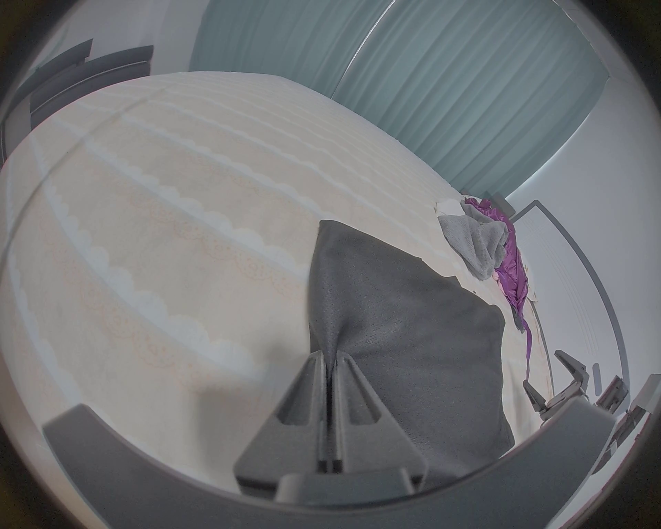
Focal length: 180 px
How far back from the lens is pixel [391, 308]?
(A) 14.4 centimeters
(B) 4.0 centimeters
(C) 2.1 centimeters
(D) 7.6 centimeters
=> A
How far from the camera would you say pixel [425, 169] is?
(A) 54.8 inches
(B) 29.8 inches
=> B
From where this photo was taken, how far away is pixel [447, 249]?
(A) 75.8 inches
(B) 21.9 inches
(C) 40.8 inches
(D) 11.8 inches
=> D
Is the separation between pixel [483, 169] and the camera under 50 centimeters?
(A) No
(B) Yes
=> A
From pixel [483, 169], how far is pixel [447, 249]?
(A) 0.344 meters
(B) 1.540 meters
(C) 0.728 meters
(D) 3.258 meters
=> B
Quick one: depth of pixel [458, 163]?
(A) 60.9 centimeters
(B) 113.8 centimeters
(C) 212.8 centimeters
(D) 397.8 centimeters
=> B
